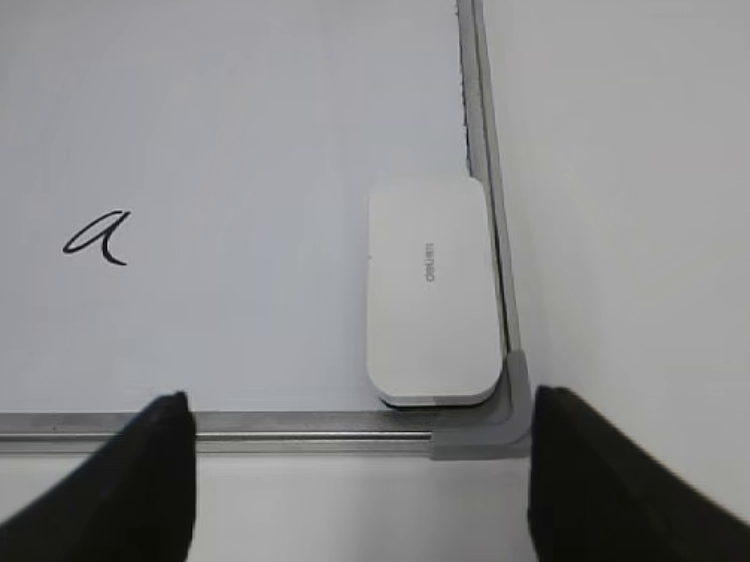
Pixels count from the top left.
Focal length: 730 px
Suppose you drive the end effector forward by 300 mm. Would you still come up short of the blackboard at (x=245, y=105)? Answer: Yes
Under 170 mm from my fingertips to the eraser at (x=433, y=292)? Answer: No
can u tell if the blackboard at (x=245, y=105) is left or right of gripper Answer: Left
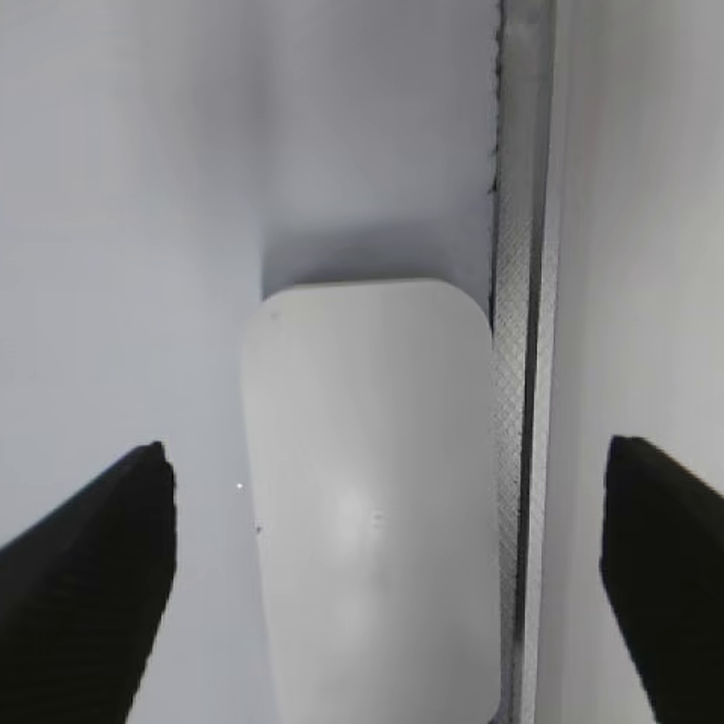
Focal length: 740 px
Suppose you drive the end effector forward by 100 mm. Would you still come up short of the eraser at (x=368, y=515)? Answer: No
